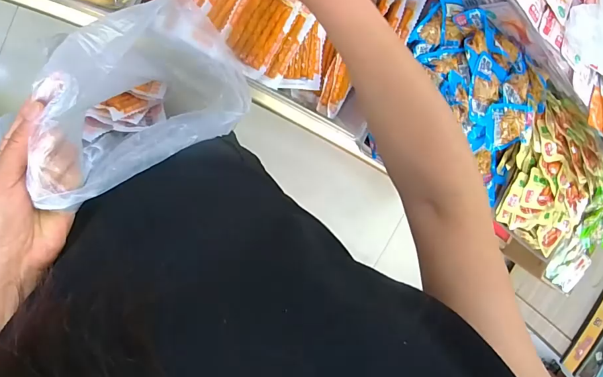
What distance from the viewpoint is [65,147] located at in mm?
235

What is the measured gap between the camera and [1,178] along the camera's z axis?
203mm

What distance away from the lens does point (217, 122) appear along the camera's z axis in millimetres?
426

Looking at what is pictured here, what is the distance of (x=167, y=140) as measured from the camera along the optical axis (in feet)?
1.116

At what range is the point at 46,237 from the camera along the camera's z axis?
23.1cm

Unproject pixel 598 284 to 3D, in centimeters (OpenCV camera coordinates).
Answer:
(144.2, 39.7, 151.4)

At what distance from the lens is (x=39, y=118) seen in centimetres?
21.5

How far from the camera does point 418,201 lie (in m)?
0.334

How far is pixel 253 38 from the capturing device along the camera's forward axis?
426 millimetres

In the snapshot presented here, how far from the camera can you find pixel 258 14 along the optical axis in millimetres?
419
